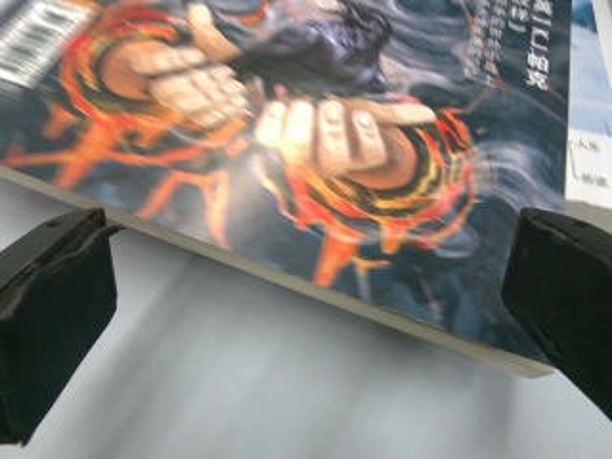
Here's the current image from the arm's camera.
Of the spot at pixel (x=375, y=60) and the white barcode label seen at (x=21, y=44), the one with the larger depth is the spot at pixel (x=375, y=60).
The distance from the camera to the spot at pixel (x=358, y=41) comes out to 5.4 inches.
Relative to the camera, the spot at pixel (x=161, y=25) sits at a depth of 4.9 inches.
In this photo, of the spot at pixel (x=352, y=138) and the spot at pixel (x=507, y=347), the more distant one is the spot at pixel (x=352, y=138).
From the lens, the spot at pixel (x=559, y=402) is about 4.9 inches away.
